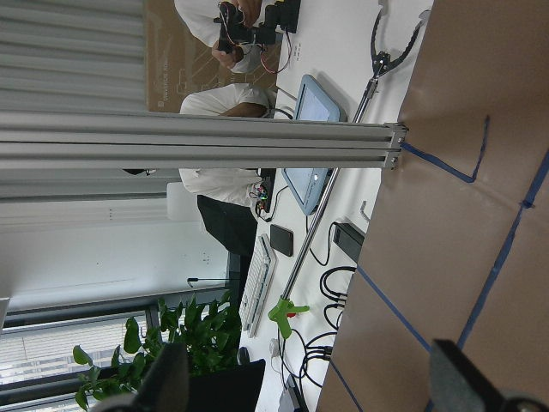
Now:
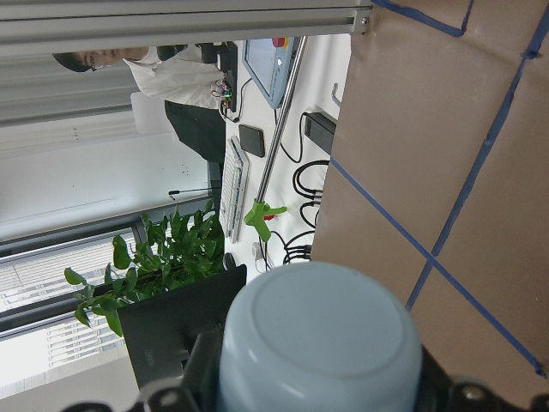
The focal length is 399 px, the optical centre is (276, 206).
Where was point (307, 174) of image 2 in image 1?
[333, 278]
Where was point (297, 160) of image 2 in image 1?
[323, 263]
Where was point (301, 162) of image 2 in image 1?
[327, 266]
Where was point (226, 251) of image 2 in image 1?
[242, 345]
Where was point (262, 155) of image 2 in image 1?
[290, 255]
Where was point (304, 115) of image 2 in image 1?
[333, 224]
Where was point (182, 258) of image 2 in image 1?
[191, 348]
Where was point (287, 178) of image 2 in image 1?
[313, 279]
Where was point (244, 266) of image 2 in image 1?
[262, 362]
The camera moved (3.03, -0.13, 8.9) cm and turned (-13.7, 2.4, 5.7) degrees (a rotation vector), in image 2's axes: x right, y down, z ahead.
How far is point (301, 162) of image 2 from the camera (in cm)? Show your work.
In image 1: (327, 266)
Lens distortion: small
Corrected for the turn = (327, 266) rotated by (13.7, -2.4, -5.7) degrees = (311, 166)
Disparity in x = 311 − 301 = 10 px
Pixels from centre = 311 − 276 = 35 px
Depth = (focal length × move right − pixels from centre × move ahead) ÷ disparity = (399 × 3.03 − 35 × 8.9) ÷ 10 = (1208.97 − 311.5) ÷ 10 = 897.47 ÷ 10 = 89.7 cm
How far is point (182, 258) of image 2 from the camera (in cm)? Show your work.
In image 1: (191, 348)
Lens distortion: small
Corrected for the turn = (191, 348) rotated by (13.7, -2.4, -5.7) degrees = (188, 256)
Disparity in x = 188 − 182 = 6 px, too small to triangulate
Depth by eye ≈ 298.7 cm
